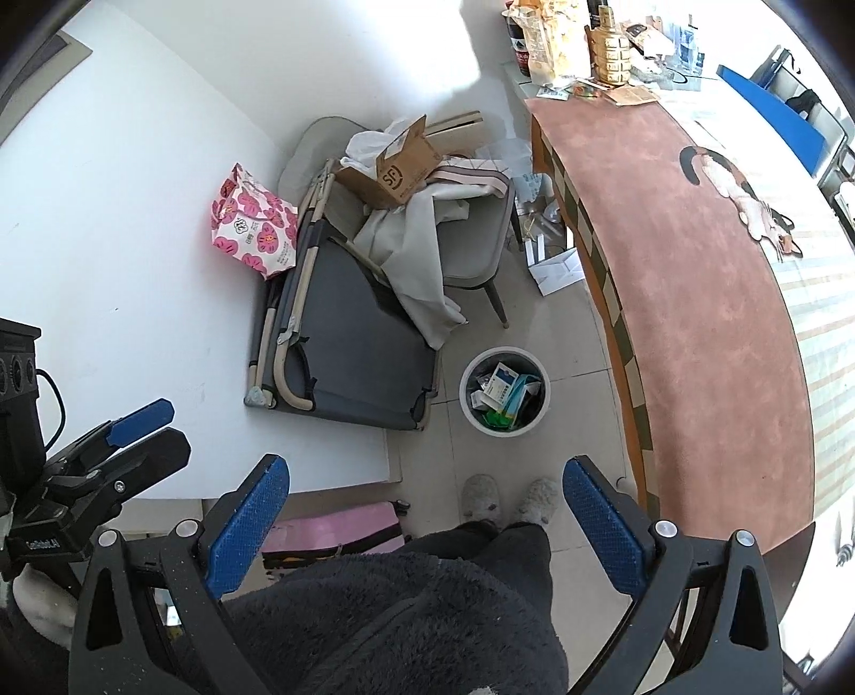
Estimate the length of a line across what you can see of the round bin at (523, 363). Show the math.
True size ≈ 25.0 cm
Edges: (461, 406), (548, 377)
Size in pixels = √((548 − 461)² + (406 − 377)²) = 92 px
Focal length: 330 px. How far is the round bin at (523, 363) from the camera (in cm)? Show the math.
Depth = focal length × true size ÷ size in pixels = 330 × 25.0 ÷ 92 = 89.7 cm
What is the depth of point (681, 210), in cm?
36.3
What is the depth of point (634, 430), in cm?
48.0
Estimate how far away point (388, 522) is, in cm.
99.4
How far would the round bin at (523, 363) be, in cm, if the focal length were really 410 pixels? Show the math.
Depth = focal length × true size ÷ size in pixels = 410 × 25.0 ÷ 92 = 111.4 cm
